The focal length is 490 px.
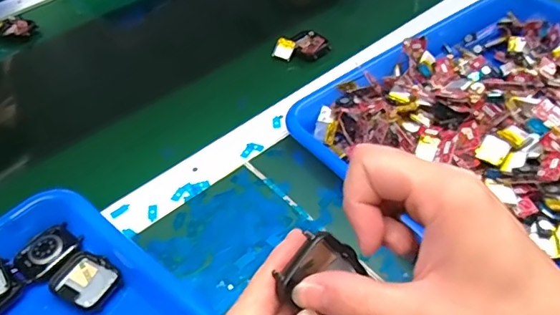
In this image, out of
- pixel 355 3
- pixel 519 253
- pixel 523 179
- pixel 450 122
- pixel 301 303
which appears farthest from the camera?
pixel 355 3

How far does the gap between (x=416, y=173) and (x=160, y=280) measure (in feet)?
0.656

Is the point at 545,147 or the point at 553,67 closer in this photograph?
the point at 545,147

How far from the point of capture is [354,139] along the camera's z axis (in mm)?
422

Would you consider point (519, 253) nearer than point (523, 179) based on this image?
Yes

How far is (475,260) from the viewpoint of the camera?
19.3 cm

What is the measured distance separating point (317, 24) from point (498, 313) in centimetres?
135.8

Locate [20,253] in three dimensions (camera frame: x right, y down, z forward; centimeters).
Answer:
(-19.3, 7.1, 36.5)

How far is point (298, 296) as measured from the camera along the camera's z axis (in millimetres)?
218

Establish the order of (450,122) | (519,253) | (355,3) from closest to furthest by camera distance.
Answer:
(519,253) → (450,122) → (355,3)

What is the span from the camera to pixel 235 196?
40.6 cm

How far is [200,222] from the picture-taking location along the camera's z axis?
393mm

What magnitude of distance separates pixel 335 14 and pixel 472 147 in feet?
3.785

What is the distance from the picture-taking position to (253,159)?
0.433 meters

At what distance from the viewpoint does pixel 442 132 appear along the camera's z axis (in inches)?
15.46

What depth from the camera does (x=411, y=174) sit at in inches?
8.08

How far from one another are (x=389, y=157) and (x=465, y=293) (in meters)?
0.062

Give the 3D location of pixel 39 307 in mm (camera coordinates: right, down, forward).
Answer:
(-168, 105, 343)

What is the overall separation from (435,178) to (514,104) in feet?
0.776

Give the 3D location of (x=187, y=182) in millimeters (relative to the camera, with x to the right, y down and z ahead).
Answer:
(-79, 22, 420)

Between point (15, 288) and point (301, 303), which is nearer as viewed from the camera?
point (301, 303)

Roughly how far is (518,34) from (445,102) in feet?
0.574

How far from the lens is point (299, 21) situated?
146.4 centimetres
